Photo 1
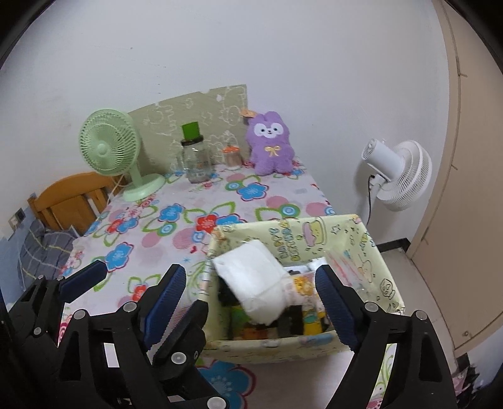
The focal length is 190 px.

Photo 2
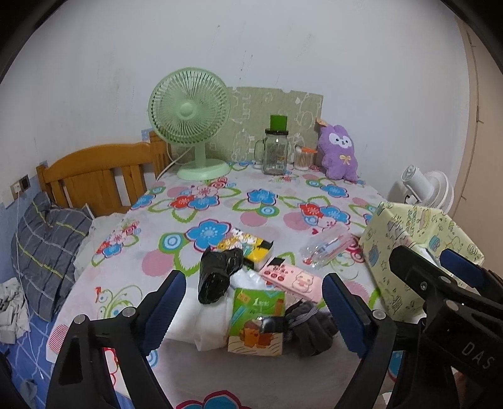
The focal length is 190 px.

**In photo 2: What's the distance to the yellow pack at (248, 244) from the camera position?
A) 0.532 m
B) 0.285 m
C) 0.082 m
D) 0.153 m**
B

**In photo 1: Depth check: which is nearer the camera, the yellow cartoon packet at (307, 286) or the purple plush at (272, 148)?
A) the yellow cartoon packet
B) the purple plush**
A

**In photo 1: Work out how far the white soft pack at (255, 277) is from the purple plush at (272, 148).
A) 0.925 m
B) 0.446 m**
B

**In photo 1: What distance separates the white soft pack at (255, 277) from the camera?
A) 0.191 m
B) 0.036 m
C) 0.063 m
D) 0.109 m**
A

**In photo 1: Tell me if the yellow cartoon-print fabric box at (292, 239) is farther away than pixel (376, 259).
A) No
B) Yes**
B

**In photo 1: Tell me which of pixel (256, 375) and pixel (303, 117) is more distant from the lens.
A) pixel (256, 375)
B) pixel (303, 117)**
B

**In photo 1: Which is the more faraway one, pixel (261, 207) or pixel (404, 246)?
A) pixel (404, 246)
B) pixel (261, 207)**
A

